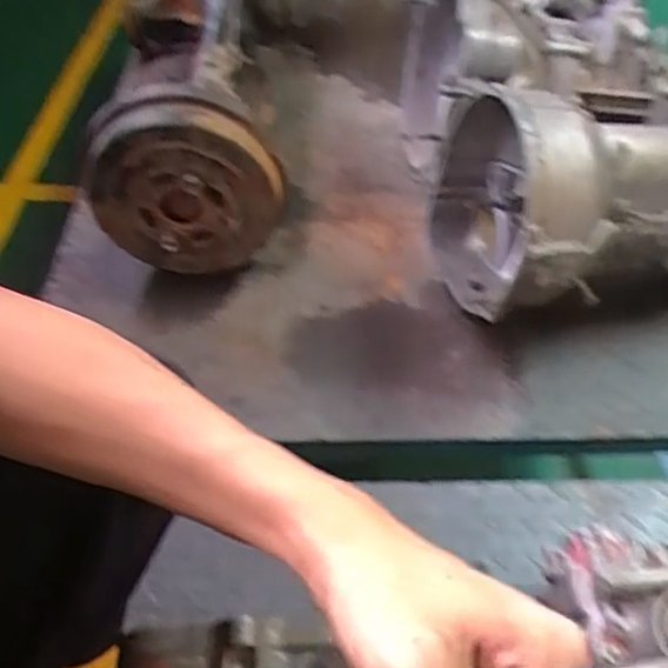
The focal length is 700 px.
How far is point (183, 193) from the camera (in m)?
0.86
